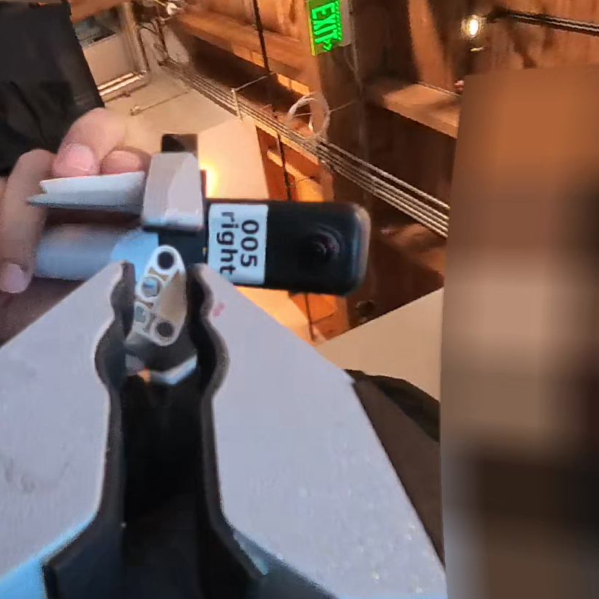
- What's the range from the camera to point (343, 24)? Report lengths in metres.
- 4.288 m.
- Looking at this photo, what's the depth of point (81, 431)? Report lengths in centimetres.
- 7.9 cm.
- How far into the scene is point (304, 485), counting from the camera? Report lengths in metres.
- 0.078 m.
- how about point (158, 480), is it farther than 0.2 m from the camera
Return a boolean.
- True
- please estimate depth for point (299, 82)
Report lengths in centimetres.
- 505.2 cm.
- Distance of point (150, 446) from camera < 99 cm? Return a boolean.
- True
